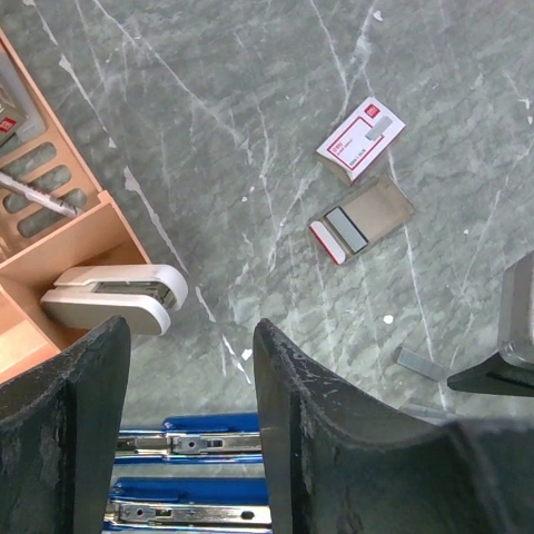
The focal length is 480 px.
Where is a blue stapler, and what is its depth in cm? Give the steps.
Location: (196, 438)
Edge pixels: (187, 416), (188, 463)
Apparent size = √((188 - 187)² + (463 - 416)²) = 47 px
Real size ≈ 3.3 cm
Distance from the camera = focal length × real size / apparent size = 480 × 3.3 / 47 = 33.7 cm
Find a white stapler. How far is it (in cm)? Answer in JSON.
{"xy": [134, 292], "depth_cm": 30.3}
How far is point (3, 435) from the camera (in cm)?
6.0
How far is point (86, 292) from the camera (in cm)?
31.8
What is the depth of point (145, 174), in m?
0.39
